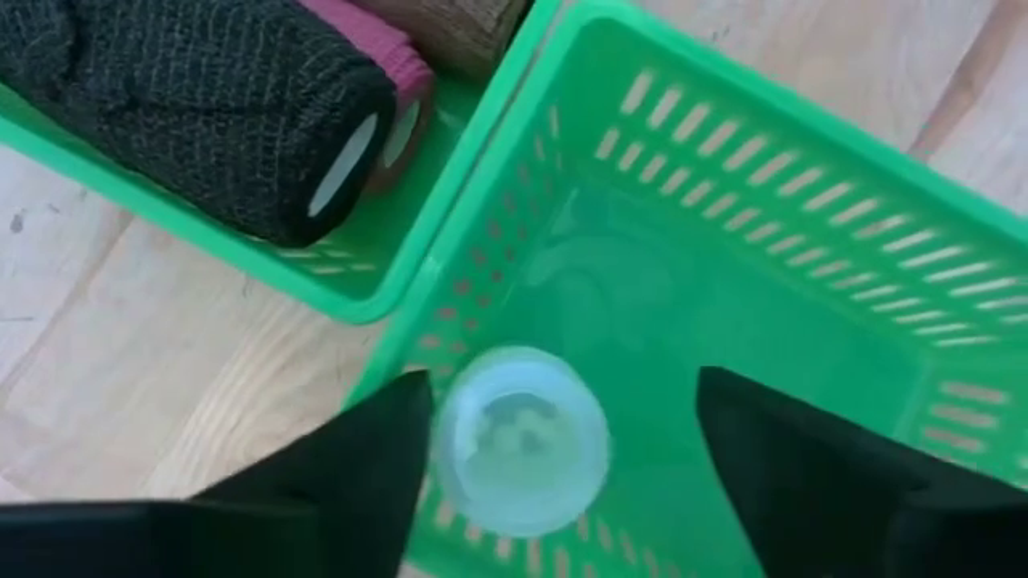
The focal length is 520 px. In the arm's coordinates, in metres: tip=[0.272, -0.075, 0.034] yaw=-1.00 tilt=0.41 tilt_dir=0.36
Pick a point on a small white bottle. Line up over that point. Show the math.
Small white bottle: at (521, 442)
Going straight down, the gripper lands at: (566, 384)
Error right in the picture ≈ -0.010 m
Error up in the picture ≈ -0.009 m
Picture right, in the arm's axes = (cos(yaw), sin(yaw)) = (cos(-1.00), sin(-1.00)) = (0.540, -0.841)
Picture up, in the arm's axes = (-sin(yaw), cos(yaw)) = (0.841, 0.540)
Move = error right × picture right + error up × picture up = -0.010 × (0.540, -0.841) + (-0.009) × (0.841, 0.540) = (-0.013, 0.004) m
Target = tip + move = (0.272, -0.075) + (-0.013, 0.004) = (0.259, -0.071) m
Distance to move = √((-0.013)² + 0.004²) = 0.014 m
Lined up before moving (within 0.02 m)? 0.014 < 0.02, so yes
